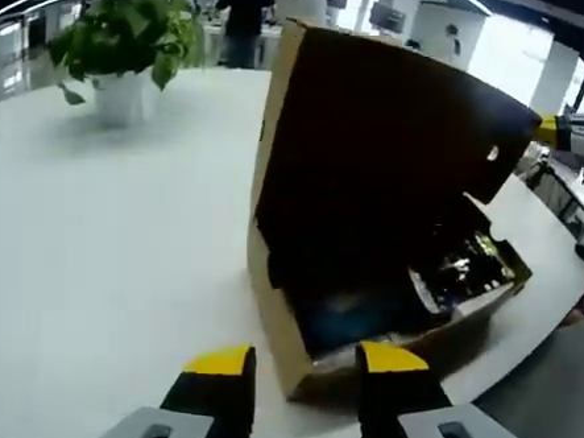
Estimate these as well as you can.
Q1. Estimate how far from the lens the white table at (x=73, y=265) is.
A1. approx. 249 millimetres

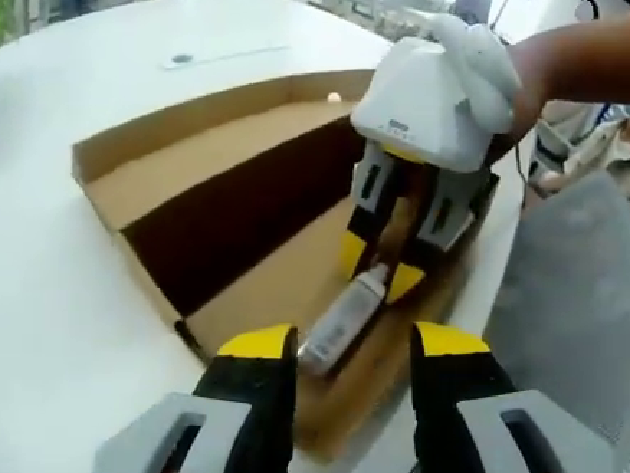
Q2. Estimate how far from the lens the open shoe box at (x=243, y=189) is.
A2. approx. 212 millimetres

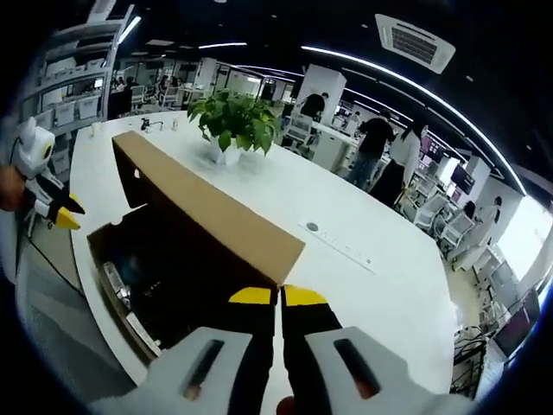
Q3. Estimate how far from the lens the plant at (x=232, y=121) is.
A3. approx. 589 millimetres

